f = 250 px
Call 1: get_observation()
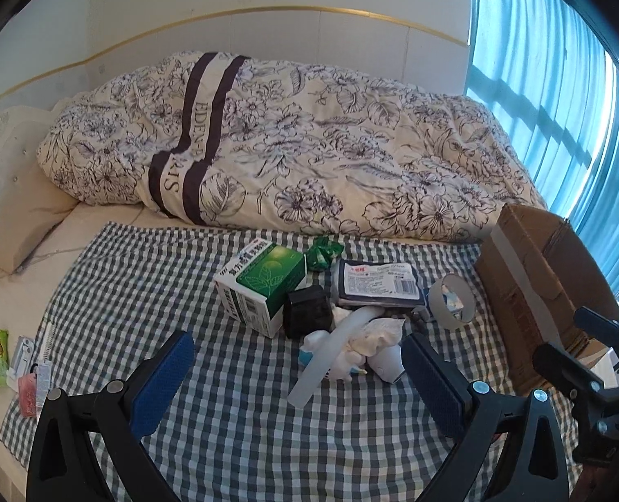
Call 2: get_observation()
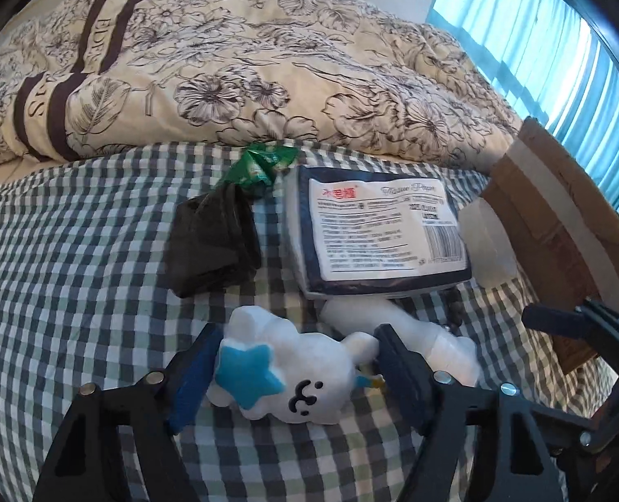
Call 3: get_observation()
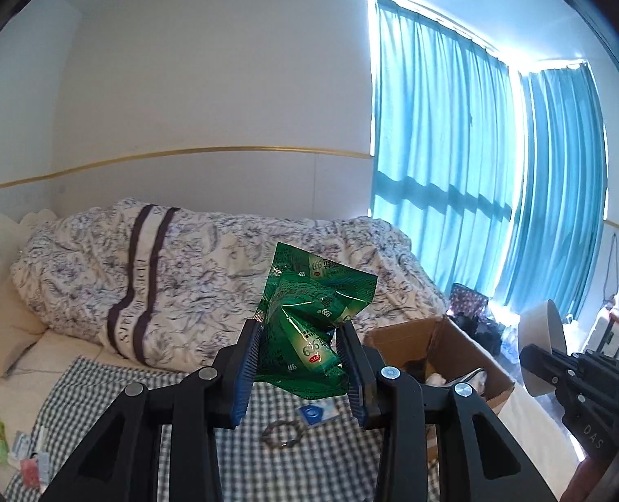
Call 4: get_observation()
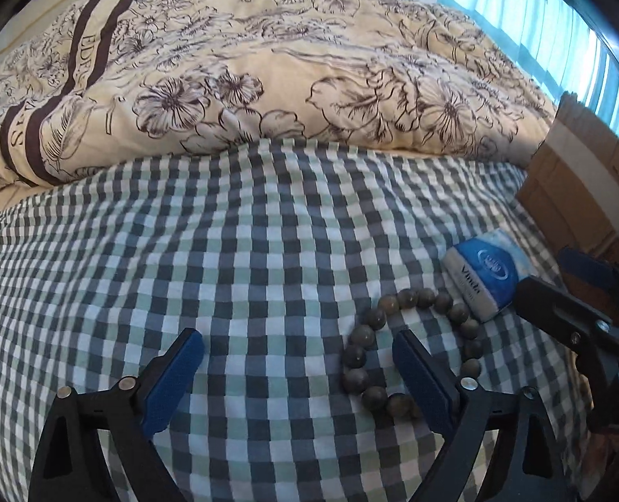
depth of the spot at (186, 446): 7 centimeters
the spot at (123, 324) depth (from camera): 11 centimeters
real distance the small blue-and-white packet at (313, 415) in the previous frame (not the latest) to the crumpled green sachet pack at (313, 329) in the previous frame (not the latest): 45 centimeters
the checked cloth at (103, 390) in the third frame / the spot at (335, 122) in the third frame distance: 149 centimeters
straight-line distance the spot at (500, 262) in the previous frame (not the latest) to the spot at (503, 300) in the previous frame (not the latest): 38 centimeters
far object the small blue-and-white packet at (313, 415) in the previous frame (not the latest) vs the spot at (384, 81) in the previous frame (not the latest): the spot at (384, 81) in the previous frame (not the latest)
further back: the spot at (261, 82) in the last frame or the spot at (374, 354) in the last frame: the spot at (261, 82) in the last frame
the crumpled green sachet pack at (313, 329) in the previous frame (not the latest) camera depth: 10 centimeters
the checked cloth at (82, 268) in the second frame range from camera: 13 centimeters
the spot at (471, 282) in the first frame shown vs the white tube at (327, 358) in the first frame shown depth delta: 15 centimeters
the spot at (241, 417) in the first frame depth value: 23 centimeters
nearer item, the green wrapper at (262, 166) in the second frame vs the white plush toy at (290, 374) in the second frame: the white plush toy
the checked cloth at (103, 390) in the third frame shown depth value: 38 centimeters
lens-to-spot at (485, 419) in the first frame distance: 5 centimeters
